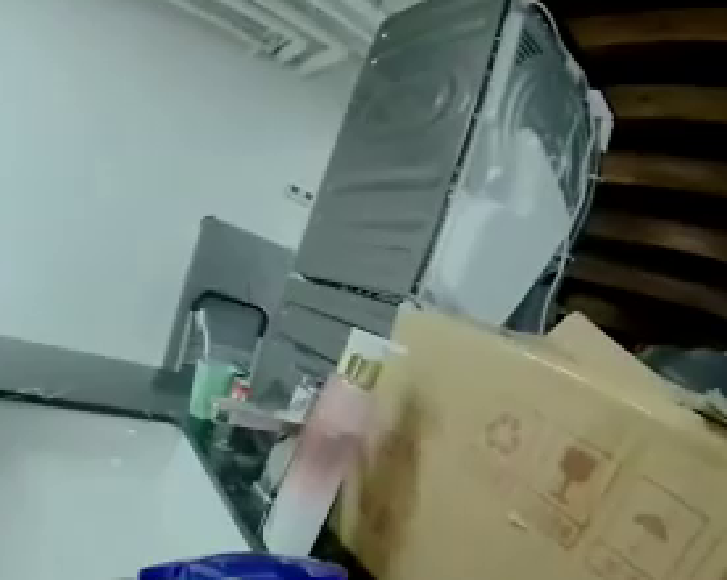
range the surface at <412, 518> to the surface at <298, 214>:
2.6 m
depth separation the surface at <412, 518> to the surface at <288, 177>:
2.4 m
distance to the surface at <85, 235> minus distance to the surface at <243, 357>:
-0.5 m
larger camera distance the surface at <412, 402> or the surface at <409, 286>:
the surface at <409, 286>
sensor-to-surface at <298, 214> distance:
2.8 m
